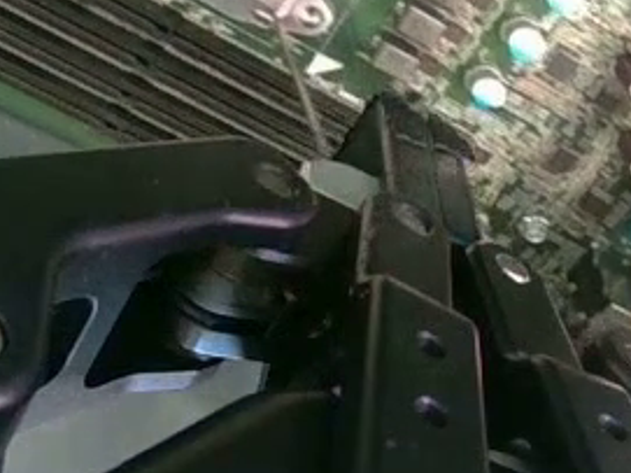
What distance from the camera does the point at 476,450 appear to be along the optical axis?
0.08m

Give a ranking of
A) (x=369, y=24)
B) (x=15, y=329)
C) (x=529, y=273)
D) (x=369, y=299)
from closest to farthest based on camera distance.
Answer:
(x=15, y=329) < (x=369, y=299) < (x=529, y=273) < (x=369, y=24)

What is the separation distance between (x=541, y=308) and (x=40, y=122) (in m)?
0.16

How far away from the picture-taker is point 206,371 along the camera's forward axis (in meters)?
0.11

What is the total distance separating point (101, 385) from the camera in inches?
3.96

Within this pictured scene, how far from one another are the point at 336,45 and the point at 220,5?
29 millimetres

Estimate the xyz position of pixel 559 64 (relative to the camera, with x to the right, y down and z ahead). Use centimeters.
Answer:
(5.9, -4.2, 22.2)

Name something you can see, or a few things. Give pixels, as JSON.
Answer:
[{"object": "thin wire lever", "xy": [301, 87]}]

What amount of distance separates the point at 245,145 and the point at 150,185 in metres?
0.02

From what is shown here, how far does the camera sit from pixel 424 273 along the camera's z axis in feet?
0.36

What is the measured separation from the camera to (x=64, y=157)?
9.5cm

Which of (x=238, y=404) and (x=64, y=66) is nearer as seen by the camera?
(x=238, y=404)

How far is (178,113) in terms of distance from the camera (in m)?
0.23

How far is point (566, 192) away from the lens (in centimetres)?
24.3

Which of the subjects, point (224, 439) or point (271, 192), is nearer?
point (224, 439)

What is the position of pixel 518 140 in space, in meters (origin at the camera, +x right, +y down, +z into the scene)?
(0.052, -0.025, 0.235)

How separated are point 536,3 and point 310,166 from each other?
4.28 inches

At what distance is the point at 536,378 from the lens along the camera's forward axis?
9.8cm
